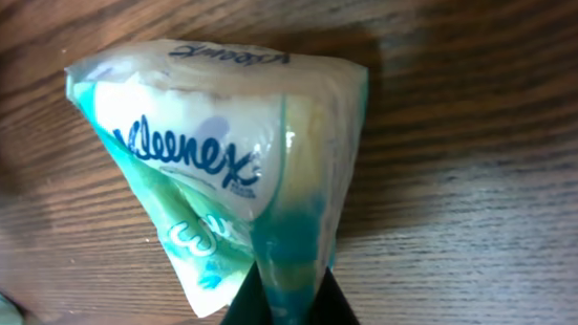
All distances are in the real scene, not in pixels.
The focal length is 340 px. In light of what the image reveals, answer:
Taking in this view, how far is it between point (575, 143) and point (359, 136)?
0.043 metres

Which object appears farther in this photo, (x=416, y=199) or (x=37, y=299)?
(x=37, y=299)

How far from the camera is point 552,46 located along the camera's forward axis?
5.9 cm

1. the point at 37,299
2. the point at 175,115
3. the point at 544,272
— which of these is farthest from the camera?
the point at 37,299

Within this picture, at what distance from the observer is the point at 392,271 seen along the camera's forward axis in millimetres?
99

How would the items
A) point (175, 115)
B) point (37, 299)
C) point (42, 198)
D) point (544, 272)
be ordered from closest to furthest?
1. point (175, 115)
2. point (544, 272)
3. point (42, 198)
4. point (37, 299)

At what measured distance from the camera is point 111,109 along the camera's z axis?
0.069 m

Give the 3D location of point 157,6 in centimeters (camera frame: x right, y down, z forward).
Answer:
(-3.1, -3.7, 8.0)

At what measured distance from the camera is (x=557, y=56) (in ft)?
0.195

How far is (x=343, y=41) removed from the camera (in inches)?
2.77

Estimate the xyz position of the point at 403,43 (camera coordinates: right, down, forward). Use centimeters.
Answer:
(2.3, -2.4, 6.7)

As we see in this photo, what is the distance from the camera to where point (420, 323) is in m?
0.107

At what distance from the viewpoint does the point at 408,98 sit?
0.072 meters

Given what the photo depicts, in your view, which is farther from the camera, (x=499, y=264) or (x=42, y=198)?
(x=42, y=198)

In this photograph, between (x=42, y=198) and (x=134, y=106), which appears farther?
(x=42, y=198)

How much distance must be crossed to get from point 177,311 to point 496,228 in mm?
134

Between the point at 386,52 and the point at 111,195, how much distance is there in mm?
107

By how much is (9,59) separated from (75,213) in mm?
63

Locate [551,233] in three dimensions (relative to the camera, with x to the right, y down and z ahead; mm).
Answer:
(61, 16, 77)

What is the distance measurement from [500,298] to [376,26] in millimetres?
80

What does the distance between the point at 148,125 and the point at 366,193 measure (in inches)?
2.14

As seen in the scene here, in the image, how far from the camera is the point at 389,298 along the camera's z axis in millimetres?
106

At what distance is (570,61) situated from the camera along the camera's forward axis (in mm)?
59
